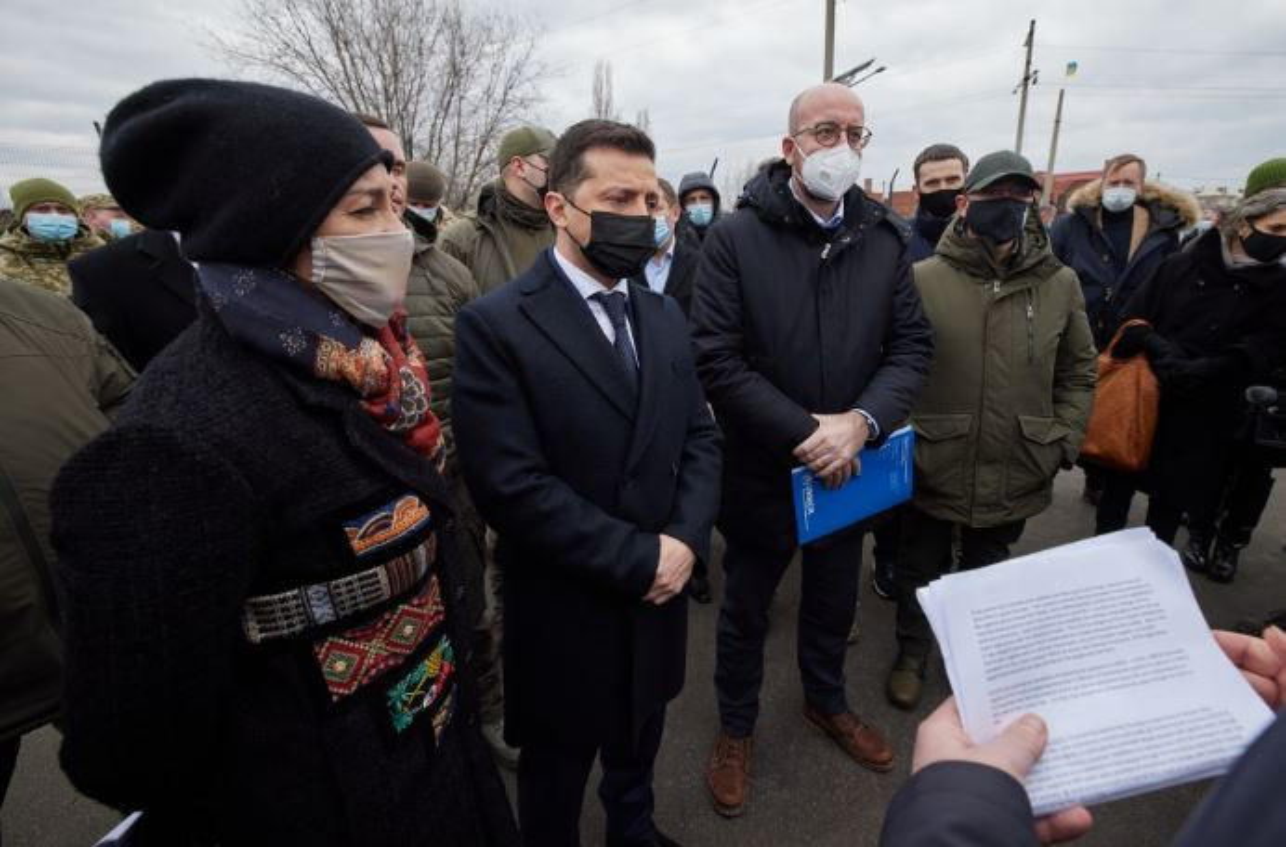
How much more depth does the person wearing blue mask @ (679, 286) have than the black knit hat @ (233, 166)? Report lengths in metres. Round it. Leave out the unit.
1.8

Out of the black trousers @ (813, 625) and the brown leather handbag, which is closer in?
black trousers

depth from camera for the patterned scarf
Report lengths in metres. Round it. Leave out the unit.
0.9

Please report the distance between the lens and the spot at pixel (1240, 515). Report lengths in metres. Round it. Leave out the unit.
2.6

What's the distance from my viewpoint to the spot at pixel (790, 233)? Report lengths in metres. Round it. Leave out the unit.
1.7

